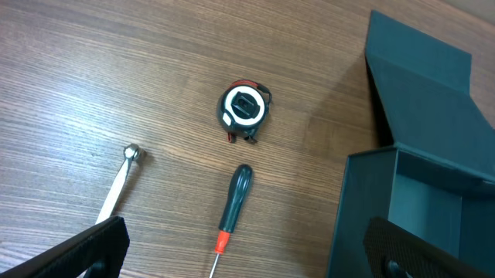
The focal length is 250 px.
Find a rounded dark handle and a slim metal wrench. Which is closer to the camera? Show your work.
Rounded dark handle: at (241, 181), depth ~ 27.7 cm
Slim metal wrench: at (133, 151), depth ~ 24.4 cm
Comparison: 24.4 < 27.7
Answer: slim metal wrench
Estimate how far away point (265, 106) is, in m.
0.284
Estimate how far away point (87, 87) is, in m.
0.276
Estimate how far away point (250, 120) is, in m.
0.275
